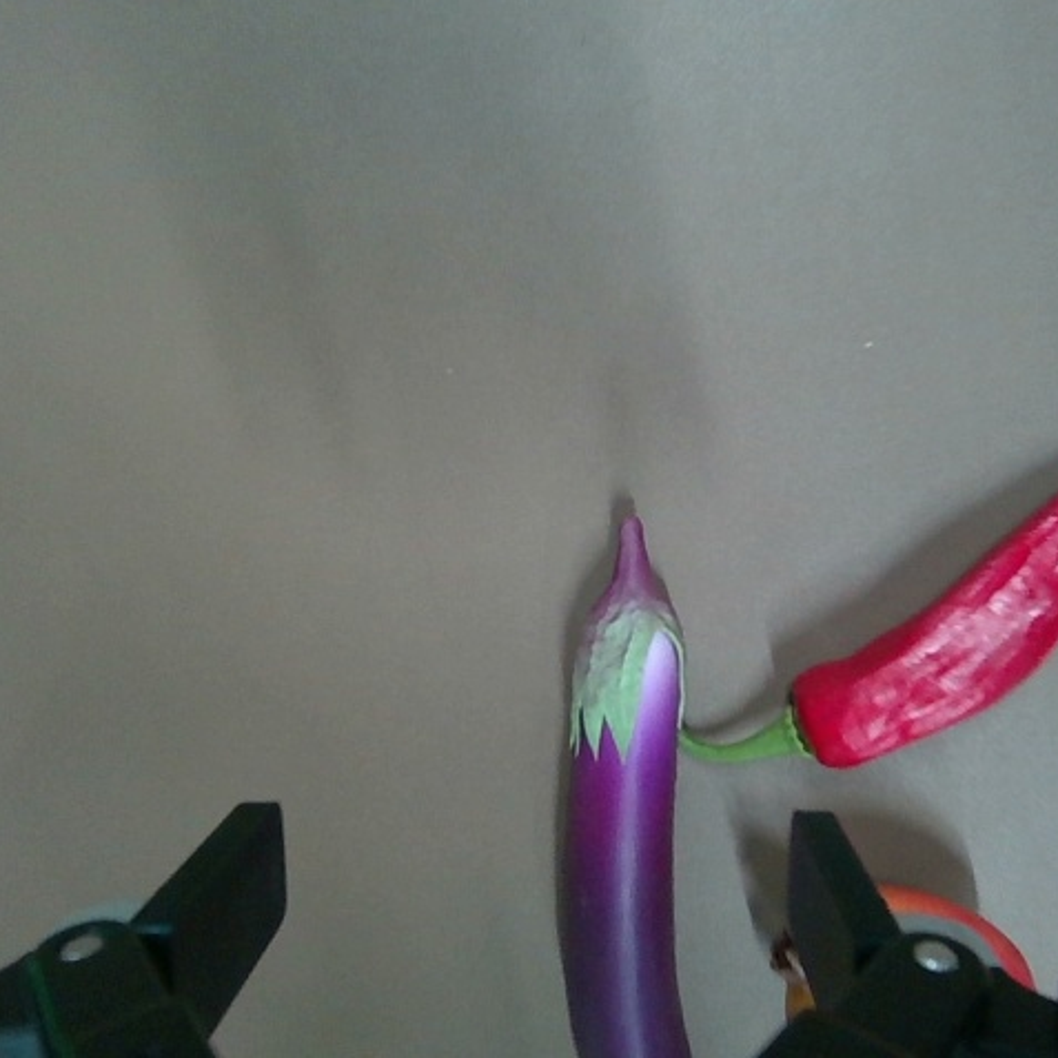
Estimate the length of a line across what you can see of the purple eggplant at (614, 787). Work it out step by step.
Actual span ≈ 3.4 cm
Edge pixels: (570, 788), (672, 787)
Span in pixels = √((672 - 570)² + (788 - 787)²) = 102 px
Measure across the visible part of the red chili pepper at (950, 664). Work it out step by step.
Actual span ≈ 3.5 cm
Edge pixels: (919, 614), (981, 711)
Span in pixels = √((981 - 919)² + (711 - 614)²) = 115 px
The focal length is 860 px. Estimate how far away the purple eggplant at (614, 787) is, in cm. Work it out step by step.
Distance from the camera = focal length × actual span / span in pixels = 860 × 3.4 / 102 = 28.7 cm
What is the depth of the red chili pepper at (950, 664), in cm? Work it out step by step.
Distance from the camera = focal length × actual span / span in pixels = 860 × 3.5 / 115 = 26.2 cm
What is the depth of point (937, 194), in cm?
27.3
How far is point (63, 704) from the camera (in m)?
0.34
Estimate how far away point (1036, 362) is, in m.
0.28
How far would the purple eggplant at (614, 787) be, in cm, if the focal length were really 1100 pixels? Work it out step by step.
Distance from the camera = focal length × actual span / span in pixels = 1100 × 3.4 / 102 = 36.7 cm
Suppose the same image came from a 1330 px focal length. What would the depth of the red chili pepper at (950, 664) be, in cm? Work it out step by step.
Distance from the camera = focal length × actual span / span in pixels = 1330 × 3.5 / 115 = 40.5 cm
